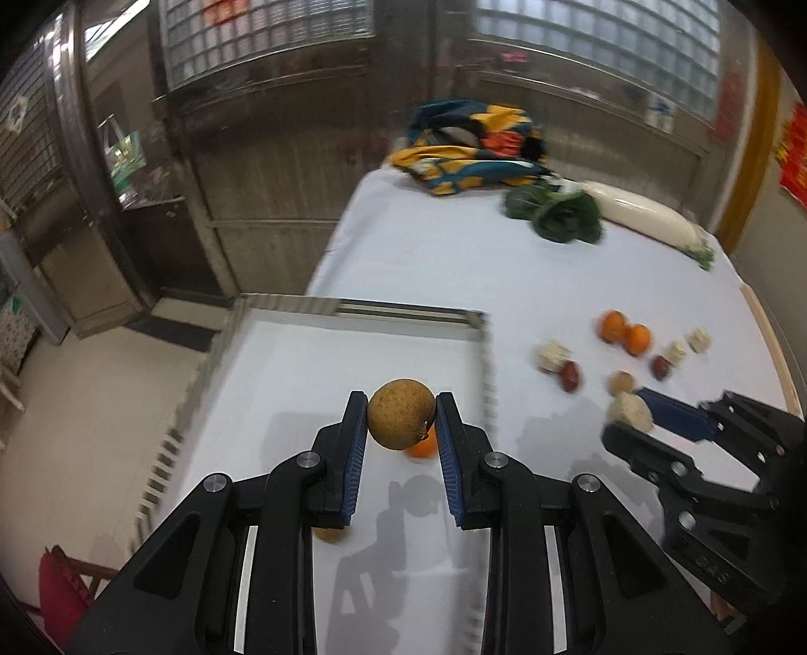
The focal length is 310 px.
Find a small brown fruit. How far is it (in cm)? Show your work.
Pixel: (402, 408)
Edge pixels: (385, 447), (414, 380)
Size in pixels = sqrt((414 - 385)^2 + (447 - 380)^2) = 73 px
Actual size ≈ 2.7 cm
Depth = focal length * actual size / size in pixels = 310 * 2.7 / 73 = 11.5 cm
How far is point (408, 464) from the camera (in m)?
0.20
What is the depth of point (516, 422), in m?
0.22
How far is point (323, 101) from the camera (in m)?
0.57
